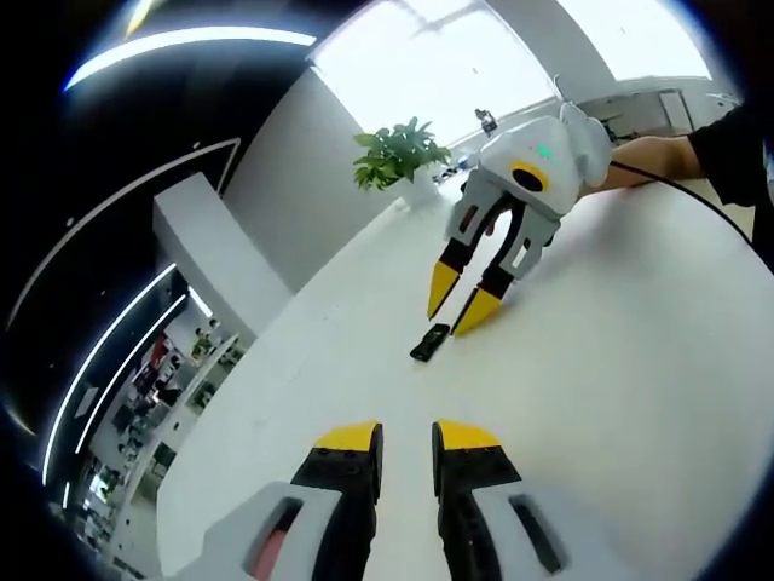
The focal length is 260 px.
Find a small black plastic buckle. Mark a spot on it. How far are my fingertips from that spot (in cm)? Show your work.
Where the fingertips would meet: at (393, 403), depth ≈ 12.4 cm
Small black plastic buckle: at (429, 344), depth ≈ 23.1 cm
Ahead = object depth - fingertip depth = 23.1 - 12.4 = 10.7 cm
Right of the fingertips ≈ 3.1 cm
Down from the fingertips ≈ -1.5 cm
Distance = √(ahead² + right² + down²) = √(10.7² + 3.1² + (-1.5)²) = 11.2 cm
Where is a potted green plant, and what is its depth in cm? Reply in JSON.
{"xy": [398, 155], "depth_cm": 81.4}
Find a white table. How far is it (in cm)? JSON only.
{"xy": [605, 398], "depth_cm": 9.7}
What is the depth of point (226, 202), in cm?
334.4
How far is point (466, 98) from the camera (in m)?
1.638
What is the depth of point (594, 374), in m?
0.112
